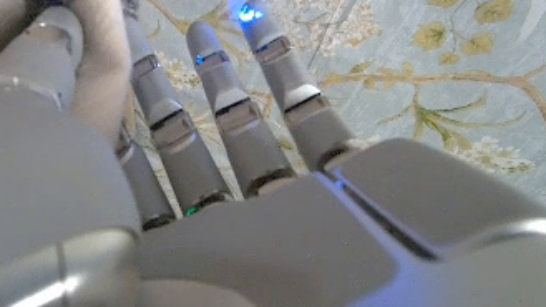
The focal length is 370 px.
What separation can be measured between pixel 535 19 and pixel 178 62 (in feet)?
1.233

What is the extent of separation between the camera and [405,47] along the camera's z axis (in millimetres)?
442

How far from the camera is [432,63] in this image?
454 mm

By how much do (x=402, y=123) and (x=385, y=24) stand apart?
0.151m

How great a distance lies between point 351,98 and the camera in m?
0.512

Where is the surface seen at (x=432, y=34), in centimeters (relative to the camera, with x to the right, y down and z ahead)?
(15.7, -11.6, 42.6)

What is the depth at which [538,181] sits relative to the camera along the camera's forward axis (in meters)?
0.587

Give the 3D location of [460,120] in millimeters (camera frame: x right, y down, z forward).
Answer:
(217, -40, 517)

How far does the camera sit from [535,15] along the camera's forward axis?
1.309ft

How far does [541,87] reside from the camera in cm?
46.4

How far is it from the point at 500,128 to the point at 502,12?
0.530ft

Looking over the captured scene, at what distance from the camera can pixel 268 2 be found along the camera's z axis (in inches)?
16.12

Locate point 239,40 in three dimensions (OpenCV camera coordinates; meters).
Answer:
(-0.043, -0.130, 0.455)

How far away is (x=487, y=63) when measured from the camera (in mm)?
446

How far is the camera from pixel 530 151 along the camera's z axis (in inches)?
21.48
